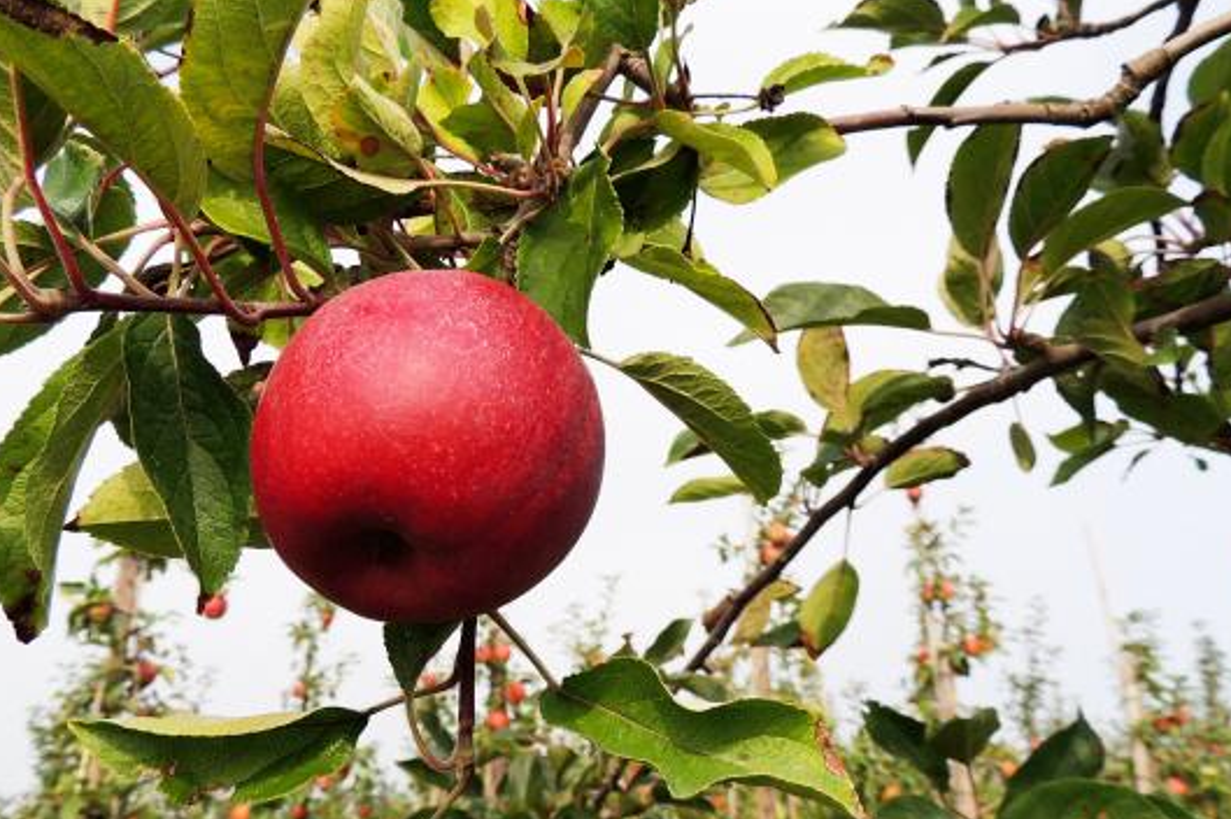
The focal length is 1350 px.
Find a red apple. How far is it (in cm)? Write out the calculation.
Position in the image: (429, 447)
Edges: (312, 587), (541, 312)
Span in the image = √((541 - 312)² + (587 - 312)²) = 358 px
Physical span ≈ 8.0 cm
Depth = focal length · physical span / span in the image = 1350 · 8.0 / 358 = 30.2 cm
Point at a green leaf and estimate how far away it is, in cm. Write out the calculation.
Position in the image: (701, 734)
Edges: (545, 692), (848, 778)
Span in the image = √((848 - 545)² + (778 - 692)²) = 315 px
Physical span ≈ 7.1 cm
Depth = focal length · physical span / span in the image = 1350 · 7.1 / 315 = 30.4 cm
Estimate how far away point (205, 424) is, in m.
0.33
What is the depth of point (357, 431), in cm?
30.1
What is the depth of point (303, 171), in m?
0.32
